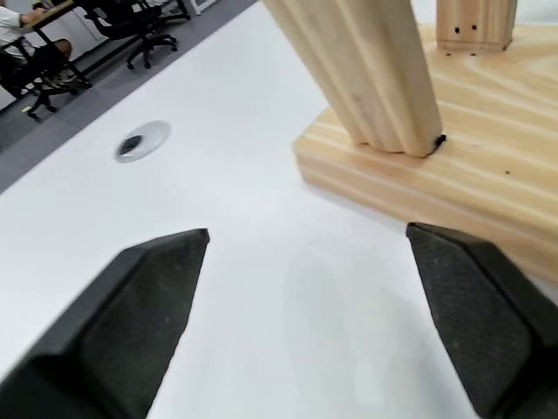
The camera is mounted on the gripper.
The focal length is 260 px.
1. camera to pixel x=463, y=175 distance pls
12.9 centimetres
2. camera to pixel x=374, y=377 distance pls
11.9 centimetres
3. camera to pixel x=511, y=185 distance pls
11.9 centimetres
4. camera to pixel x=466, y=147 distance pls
13.7 centimetres
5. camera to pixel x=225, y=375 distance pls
13.6 centimetres
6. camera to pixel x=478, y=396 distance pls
6.2 centimetres
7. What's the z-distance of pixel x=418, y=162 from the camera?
14.2 centimetres
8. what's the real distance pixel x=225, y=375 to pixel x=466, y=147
17.1 centimetres
